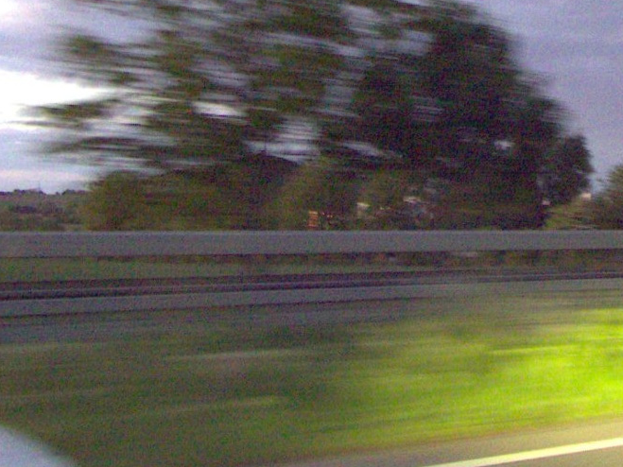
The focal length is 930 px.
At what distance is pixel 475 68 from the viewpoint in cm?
2241

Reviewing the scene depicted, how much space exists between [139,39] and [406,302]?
18550 millimetres

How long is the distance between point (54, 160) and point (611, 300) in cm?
1455

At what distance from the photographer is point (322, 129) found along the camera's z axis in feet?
71.8

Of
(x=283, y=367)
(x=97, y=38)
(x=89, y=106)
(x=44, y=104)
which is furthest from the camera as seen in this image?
(x=97, y=38)

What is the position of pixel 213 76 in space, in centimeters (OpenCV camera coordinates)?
(-209, -328, 2058)

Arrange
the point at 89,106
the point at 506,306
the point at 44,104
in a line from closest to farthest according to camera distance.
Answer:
the point at 506,306
the point at 89,106
the point at 44,104

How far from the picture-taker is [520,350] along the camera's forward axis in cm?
782

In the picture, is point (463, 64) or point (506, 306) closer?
point (506, 306)

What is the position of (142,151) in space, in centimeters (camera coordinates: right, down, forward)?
(-366, -175, 2122)

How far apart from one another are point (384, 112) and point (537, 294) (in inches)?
511

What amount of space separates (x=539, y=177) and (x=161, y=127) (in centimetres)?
1040

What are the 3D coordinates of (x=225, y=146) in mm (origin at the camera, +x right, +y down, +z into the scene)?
(-1887, -1903, 21395)

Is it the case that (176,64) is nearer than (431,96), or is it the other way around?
(176,64)

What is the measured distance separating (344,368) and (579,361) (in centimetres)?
185

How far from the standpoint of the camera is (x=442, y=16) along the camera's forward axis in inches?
937

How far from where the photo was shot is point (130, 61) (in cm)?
2066

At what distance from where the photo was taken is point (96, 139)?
69.0 ft

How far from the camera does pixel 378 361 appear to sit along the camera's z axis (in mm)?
7853

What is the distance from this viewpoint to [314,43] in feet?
74.2

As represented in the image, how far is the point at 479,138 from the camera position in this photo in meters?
23.6

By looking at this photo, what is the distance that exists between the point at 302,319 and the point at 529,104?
58.4 ft

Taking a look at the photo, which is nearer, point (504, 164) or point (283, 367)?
point (283, 367)
